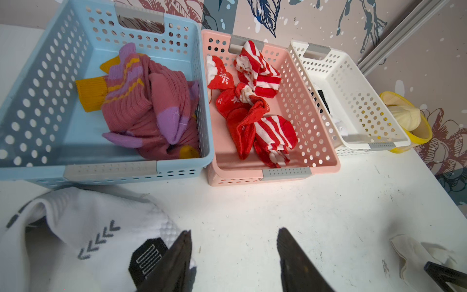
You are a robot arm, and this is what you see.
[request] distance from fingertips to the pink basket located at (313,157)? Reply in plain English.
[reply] Distance is 10.3 inches.
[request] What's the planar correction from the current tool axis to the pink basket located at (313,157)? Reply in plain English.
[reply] It's 6.0 inches right and 2.9 inches down in the gripper's frame.
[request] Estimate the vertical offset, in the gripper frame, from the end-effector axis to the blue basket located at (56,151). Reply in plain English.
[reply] You'd move 0.9 inches down.
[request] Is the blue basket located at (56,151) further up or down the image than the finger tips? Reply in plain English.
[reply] In the image, the blue basket located at (56,151) appears further up.
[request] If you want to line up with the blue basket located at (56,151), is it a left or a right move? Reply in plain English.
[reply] Left!
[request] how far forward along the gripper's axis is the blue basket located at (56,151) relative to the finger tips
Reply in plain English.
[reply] 5.1 inches ahead.
